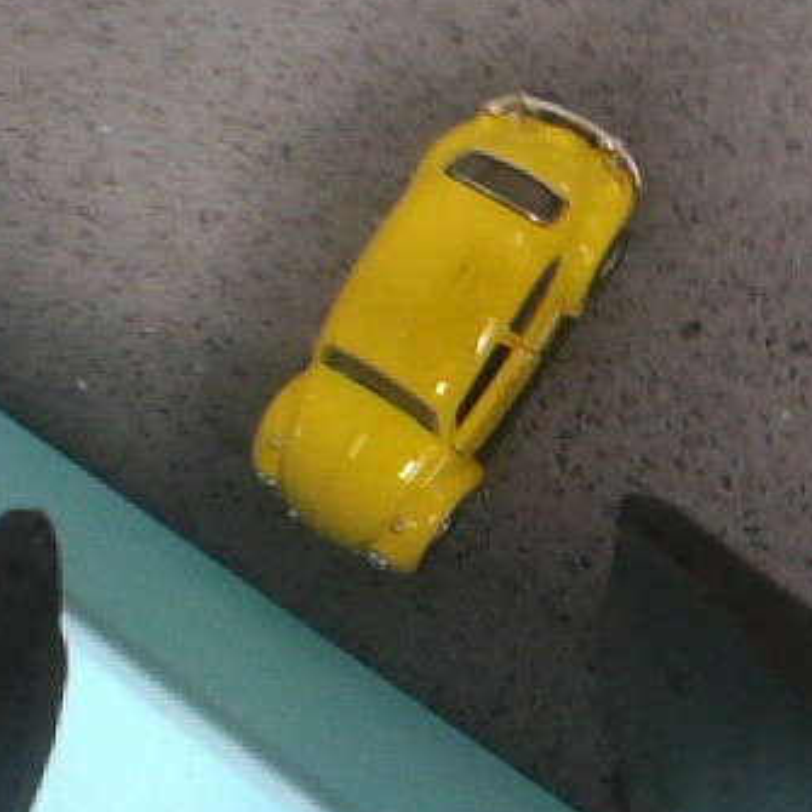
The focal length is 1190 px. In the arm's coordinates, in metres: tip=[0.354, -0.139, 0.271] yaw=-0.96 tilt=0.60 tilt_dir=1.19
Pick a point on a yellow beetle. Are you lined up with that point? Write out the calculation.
Yellow beetle: at (500, 236)
Spot straight below the gripper: (540, 557)
Error right in the image ≈ -0.004 m
Error up in the image ≈ 0.064 m
Image right, in the arm's axes = (cos(yaw), sin(yaw)) = (cos(-0.96), sin(-0.96)) = (0.574, -0.819)
Image up, in the arm's axes = (-sin(yaw), cos(yaw)) = (0.819, 0.574)
Move = error right × image right + error up × image up = -0.004 × (0.574, -0.819) + 0.064 × (0.819, 0.574) = (0.050, 0.040) m
New position = tip + move = (0.354, -0.139) + (0.050, 0.040) = (0.404, -0.099) m
Distance to move = √(0.050² + 0.040²) = 0.064 m
Lined up (within 0.02 m)? 0.064 ≥ 0.02, so no
